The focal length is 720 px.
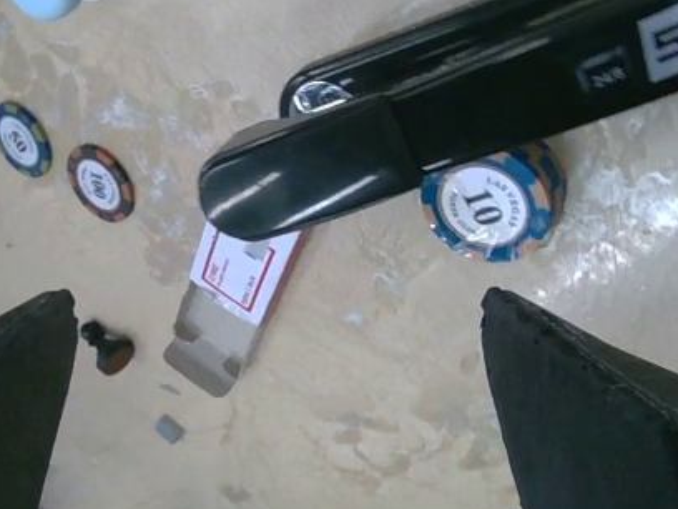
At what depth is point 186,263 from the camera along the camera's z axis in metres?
0.331

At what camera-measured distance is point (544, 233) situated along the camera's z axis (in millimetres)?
216

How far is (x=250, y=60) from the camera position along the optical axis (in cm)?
25.2

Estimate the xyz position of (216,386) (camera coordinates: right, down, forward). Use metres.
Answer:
(-0.059, 0.063, 0.346)

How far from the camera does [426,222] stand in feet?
0.832

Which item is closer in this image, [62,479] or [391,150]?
[391,150]

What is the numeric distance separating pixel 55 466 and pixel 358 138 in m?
0.467

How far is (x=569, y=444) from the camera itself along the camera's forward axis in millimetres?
108

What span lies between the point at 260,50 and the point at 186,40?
0.032m

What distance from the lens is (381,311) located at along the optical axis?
0.287 meters

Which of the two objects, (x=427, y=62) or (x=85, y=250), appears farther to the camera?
(x=85, y=250)

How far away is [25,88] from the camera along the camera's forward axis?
32.1 cm

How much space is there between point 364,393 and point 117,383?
178mm

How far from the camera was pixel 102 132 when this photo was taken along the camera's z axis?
1.020 feet

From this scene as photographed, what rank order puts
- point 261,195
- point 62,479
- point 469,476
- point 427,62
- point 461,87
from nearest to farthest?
point 461,87, point 261,195, point 427,62, point 469,476, point 62,479

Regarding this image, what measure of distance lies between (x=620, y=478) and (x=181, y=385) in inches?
12.72

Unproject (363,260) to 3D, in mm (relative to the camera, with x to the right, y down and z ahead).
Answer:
(8, 2, 277)

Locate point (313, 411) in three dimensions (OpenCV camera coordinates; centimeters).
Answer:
(-1.3, 7.4, 34.4)

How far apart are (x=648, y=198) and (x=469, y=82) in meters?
0.079

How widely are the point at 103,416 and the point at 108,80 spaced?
0.813ft

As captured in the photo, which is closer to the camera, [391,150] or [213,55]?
[391,150]

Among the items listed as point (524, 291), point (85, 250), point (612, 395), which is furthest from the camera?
point (85, 250)

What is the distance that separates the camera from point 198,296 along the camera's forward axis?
1.106 feet
